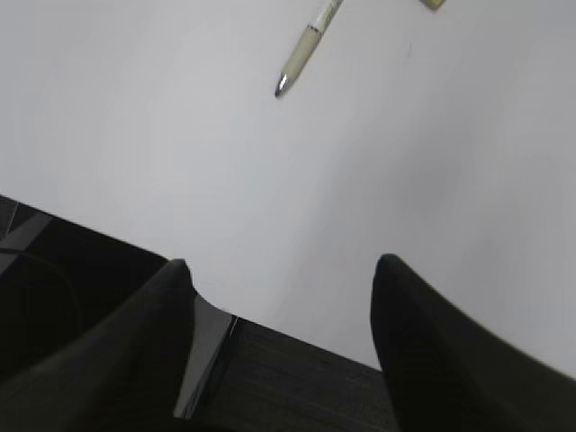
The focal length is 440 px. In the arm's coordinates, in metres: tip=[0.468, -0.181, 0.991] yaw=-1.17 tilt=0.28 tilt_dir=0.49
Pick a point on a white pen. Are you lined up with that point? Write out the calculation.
White pen: pixel (310, 38)
Where the gripper would land: (286, 191)
Gap right in the picture ≈ 0.017 m
Gap up in the picture ≈ 0.107 m
Picture right, in the arm's axes = (cos(yaw), sin(yaw)) = (cos(-1.17), sin(-1.17)) = (0.390, -0.921)
Picture up, in the arm's axes = (-sin(yaw), cos(yaw)) = (0.921, 0.390)
Move = gap right × picture right + gap up × picture up = 0.017 × (0.390, -0.921) + 0.107 × (0.921, 0.390) = (0.105, 0.026) m
Goal = tip + move = (0.468, -0.181) + (0.105, 0.026) = (0.573, -0.155) m
Distance to move = √(0.105² + 0.026²) = 0.108 m
Lined up (within 0.02 m)? 0.108 ≥ 0.02, so no
